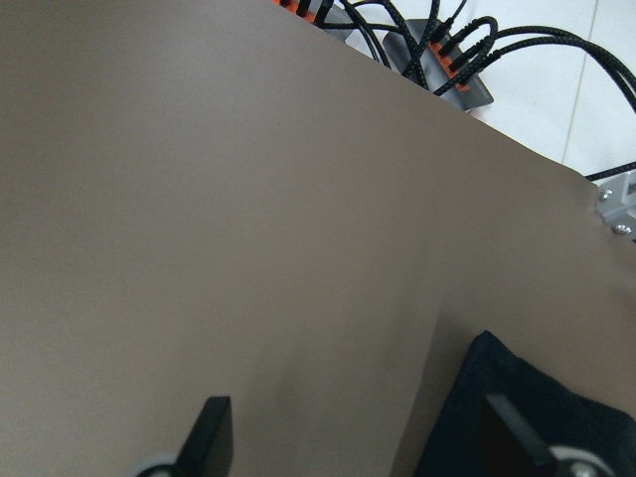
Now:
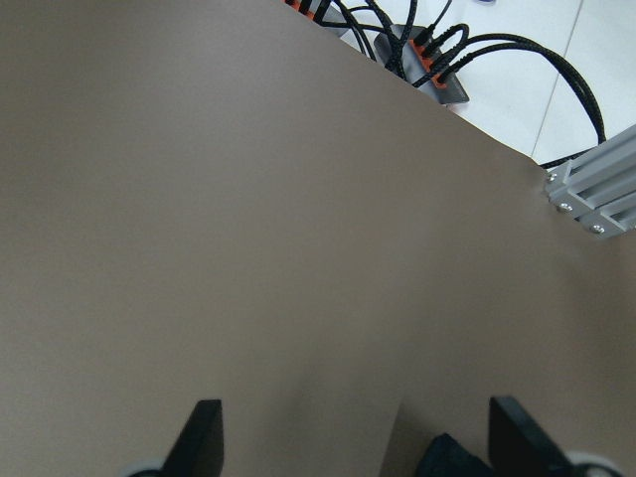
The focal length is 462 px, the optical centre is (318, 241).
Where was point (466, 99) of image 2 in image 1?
[490, 100]
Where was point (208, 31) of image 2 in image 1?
[193, 49]
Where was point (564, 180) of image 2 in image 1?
[623, 199]
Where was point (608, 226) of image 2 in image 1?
out of view
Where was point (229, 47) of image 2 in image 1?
[220, 67]
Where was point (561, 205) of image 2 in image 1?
[618, 226]
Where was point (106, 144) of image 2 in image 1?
[78, 204]
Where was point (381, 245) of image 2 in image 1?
[418, 297]
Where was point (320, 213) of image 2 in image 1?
[344, 264]
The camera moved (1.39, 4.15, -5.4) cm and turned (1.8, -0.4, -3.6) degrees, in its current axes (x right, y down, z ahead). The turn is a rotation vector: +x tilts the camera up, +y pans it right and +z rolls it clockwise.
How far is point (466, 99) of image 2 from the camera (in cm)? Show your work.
Same point in image 1: (490, 100)
Lens distortion: small
Without the rotation = (490, 100) rotated by (-1.8, 0.4, 3.6) degrees = (500, 126)
Shift in x = 500 − 466 = 34 px
Pixels from centre = 500 − 318 = 182 px
Depth = (focal length × move right − pixels from centre × move ahead) ÷ shift = (462 × 1.39 − 182 × (-5.4)) ÷ 34 = (642.18 − (-982.8)) ÷ 34 = 1624.98 ÷ 34 = 47.8 cm
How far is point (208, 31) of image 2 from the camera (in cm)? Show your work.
Same point in image 1: (193, 49)
Lens distortion: small
Without the rotation = (193, 49) rotated by (-1.8, 0.4, 3.6) degrees = (210, 59)
Shift in y = 59 − 31 = 28 px
Pixels from centre = 59 − 241 = -182 px
Depth = (focal length × move down − pixels from centre × move ahead) ÷ shift = (462 × 4.15 − (-182) × (-5.4)) ÷ 28 = (1917.3 − 982.8) ÷ 28 = 934.5 ÷ 28 = 33.4 cm
